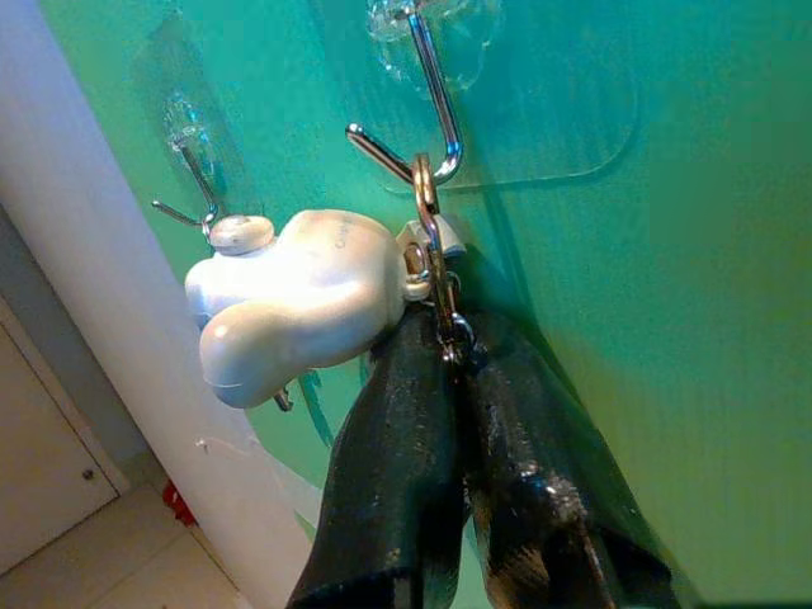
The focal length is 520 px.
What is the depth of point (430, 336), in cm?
8.6
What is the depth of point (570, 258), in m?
0.087
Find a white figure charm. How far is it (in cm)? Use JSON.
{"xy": [294, 301], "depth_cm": 8.3}
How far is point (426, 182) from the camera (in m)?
0.087
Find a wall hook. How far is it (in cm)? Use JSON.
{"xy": [439, 107], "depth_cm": 8.4}
